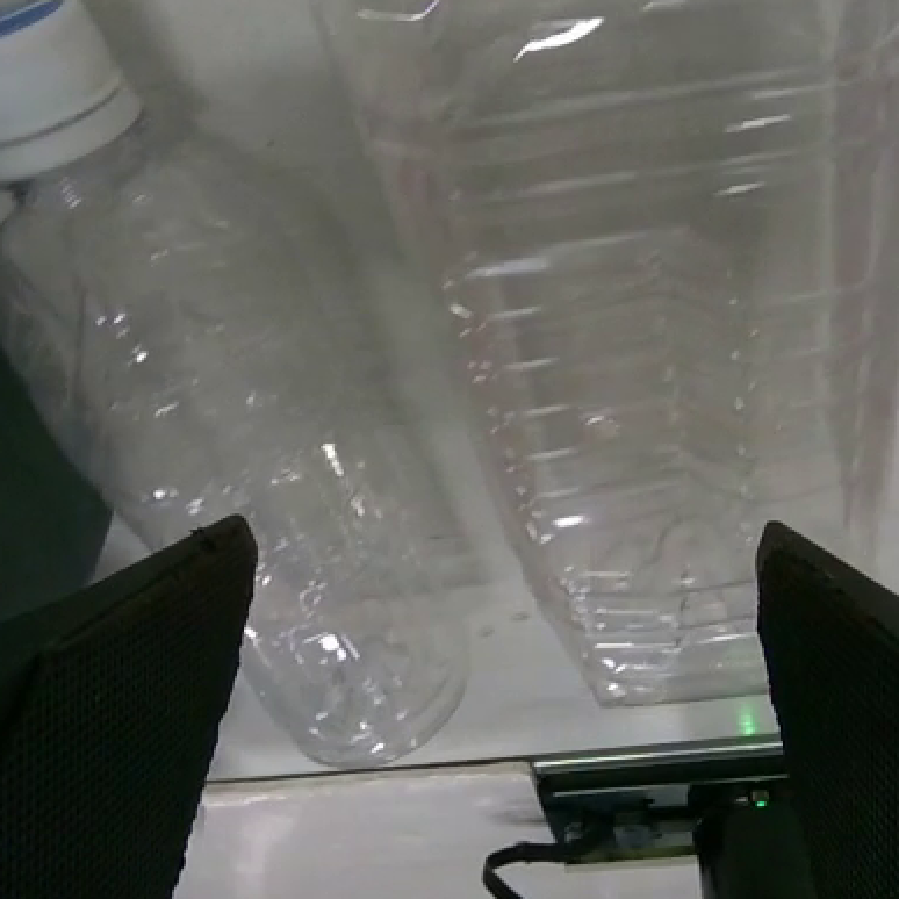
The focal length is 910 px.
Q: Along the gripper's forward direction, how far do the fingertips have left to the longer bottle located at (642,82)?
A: 3.8in.
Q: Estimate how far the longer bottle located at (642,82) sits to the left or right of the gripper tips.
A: Right 1.1in.
